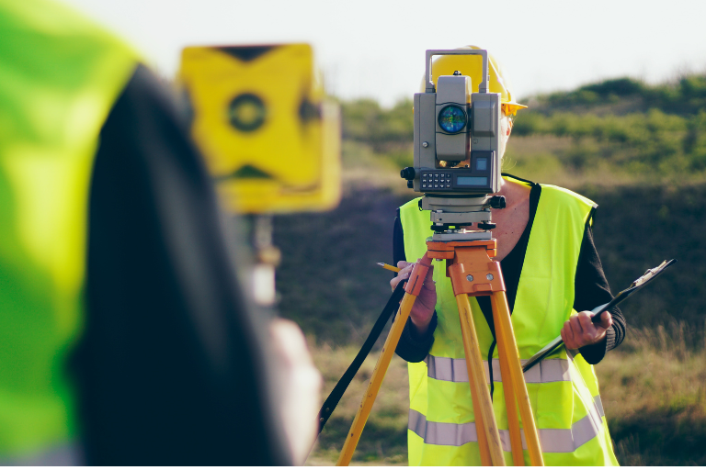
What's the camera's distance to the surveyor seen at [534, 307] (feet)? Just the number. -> 6.2
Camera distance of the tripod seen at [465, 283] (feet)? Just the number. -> 5.6
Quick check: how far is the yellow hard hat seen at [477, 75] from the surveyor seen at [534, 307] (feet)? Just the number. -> 1.7
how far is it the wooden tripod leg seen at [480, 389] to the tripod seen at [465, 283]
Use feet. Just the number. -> 0.7
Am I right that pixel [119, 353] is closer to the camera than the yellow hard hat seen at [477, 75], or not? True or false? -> true
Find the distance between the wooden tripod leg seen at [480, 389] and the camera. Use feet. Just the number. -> 5.5
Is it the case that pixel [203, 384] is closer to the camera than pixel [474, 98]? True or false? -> true
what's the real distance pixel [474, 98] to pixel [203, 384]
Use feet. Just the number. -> 3.3
